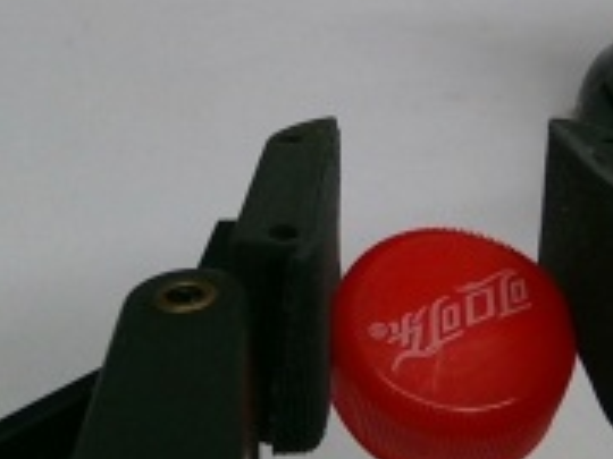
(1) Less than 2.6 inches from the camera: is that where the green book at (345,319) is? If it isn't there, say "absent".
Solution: absent
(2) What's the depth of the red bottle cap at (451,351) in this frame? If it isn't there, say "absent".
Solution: 3.5 inches from the camera.
